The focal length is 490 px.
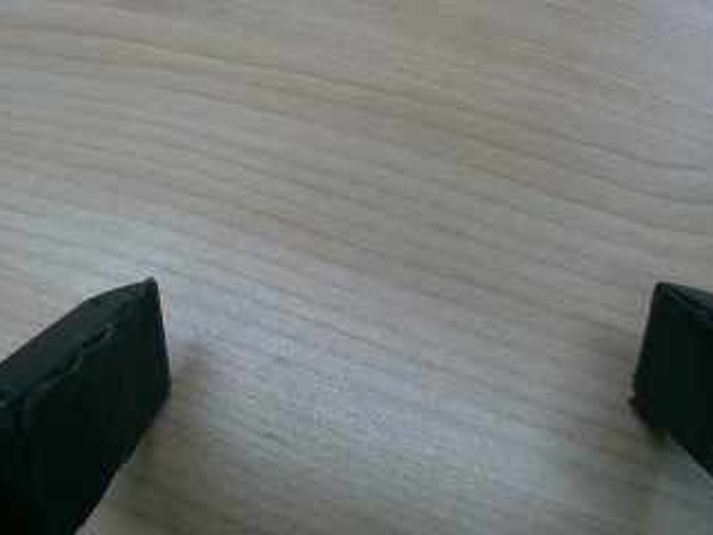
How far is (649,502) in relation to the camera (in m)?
0.09

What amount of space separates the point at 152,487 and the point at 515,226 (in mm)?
92

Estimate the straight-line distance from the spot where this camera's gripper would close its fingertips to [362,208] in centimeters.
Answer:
2.2

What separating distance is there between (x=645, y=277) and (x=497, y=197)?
1.43 inches

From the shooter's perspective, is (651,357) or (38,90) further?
(38,90)

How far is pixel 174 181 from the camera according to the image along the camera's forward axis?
4.66 inches

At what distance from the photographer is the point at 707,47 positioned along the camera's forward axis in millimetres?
138

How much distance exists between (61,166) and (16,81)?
3.7 centimetres

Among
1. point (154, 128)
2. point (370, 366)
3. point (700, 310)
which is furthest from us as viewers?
point (154, 128)

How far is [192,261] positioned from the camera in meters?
0.11

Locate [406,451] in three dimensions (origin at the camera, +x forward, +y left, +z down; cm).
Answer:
(9.0, -0.9, 3.4)

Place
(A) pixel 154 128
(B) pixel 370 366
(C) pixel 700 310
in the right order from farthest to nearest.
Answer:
(A) pixel 154 128 > (B) pixel 370 366 > (C) pixel 700 310

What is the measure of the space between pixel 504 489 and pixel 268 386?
0.158 feet

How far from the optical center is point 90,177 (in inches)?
4.70

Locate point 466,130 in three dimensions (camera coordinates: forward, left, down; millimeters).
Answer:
(125, -28, -35)

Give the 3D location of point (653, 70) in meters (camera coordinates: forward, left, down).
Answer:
(0.134, -0.083, -0.055)

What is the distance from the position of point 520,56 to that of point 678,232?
64 millimetres

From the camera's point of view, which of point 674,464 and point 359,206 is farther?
point 359,206

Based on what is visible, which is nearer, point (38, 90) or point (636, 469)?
point (636, 469)

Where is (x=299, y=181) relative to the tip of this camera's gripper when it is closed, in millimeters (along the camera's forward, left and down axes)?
(6, 23, -27)

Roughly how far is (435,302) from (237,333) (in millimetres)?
42

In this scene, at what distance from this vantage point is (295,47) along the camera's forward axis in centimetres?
13.9

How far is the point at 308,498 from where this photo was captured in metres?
0.09

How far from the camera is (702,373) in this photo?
6.9 centimetres

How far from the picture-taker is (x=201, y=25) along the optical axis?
144 mm

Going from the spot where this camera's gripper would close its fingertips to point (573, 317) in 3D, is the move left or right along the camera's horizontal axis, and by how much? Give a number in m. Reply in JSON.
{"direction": "right", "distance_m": 0.037}

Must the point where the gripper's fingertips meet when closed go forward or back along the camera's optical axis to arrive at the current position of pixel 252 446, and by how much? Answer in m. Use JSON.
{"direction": "back", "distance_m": 0.021}
